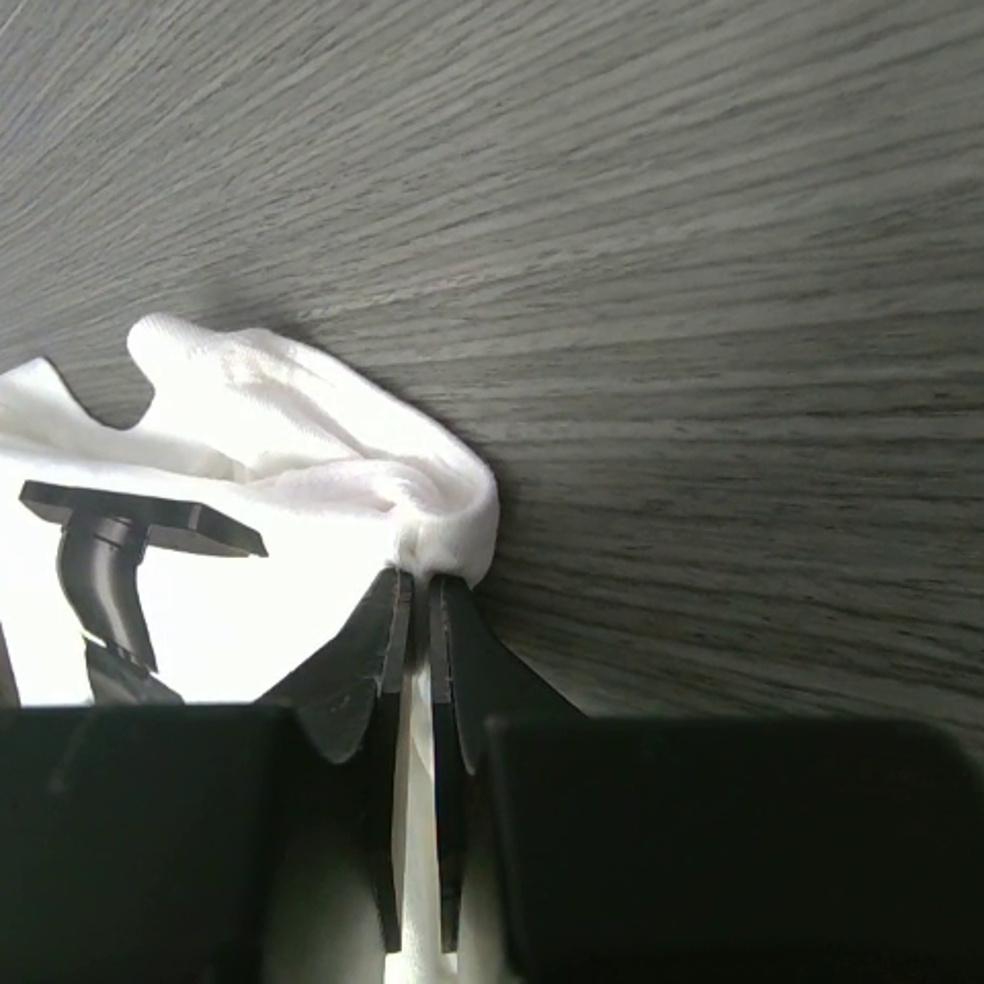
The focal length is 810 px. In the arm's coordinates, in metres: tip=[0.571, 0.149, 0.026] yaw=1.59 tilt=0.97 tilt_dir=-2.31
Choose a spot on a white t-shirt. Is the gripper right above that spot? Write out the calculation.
White t-shirt: pixel (292, 421)
Where the gripper would land: (447, 579)
Gap right in the picture ≈ -0.036 m
Gap up in the picture ≈ 0.027 m
Picture right, in the arm's axes = (cos(yaw), sin(yaw)) = (cos(1.59), sin(1.59)) = (-0.019, 1.000)
Picture up, in the arm's axes = (-sin(yaw), cos(yaw)) = (-1.000, -0.019)
Move = gap right * picture right + gap up * picture up = -0.036 * (-0.019, 1.000) + 0.027 * (-1.000, -0.019) = (-0.026, -0.037) m
Goal = tip + move = (0.571, 0.149) + (-0.026, -0.037) = (0.545, 0.112) m
Distance to move = sqrt((-0.026)^2 + (-0.037)^2) = 0.045 m
Lined up (within 0.02 m)? 0.045 >= 0.02, so no
